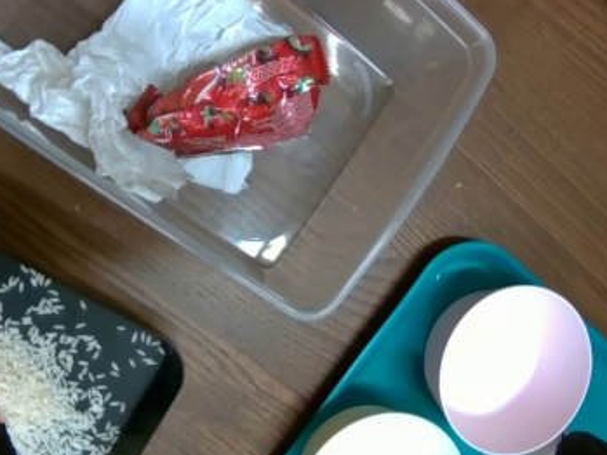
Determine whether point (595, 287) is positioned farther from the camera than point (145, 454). Yep.
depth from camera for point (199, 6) 334 mm.
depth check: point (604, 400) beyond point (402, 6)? Yep.
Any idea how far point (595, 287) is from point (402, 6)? 286 mm.
